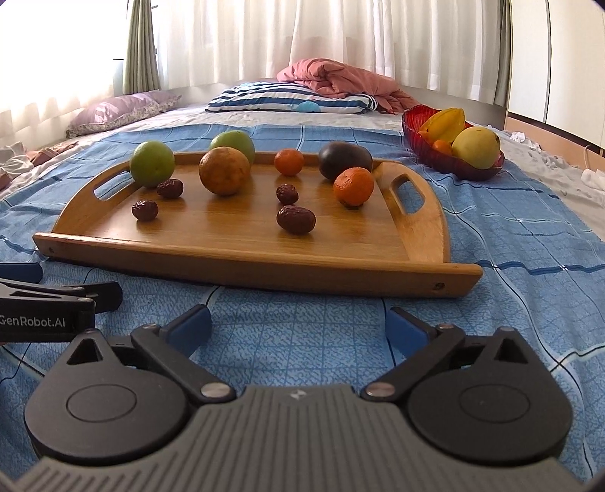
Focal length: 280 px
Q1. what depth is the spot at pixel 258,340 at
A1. around 14.5 centimeters

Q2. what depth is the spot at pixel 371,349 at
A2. around 14.1 centimeters

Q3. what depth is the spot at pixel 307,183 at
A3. around 32.6 centimeters

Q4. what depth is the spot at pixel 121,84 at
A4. around 130.7 centimeters

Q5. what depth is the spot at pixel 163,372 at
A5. around 6.4 centimeters

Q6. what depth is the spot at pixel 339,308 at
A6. around 16.8 centimeters

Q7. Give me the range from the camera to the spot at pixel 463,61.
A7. around 127.1 centimeters

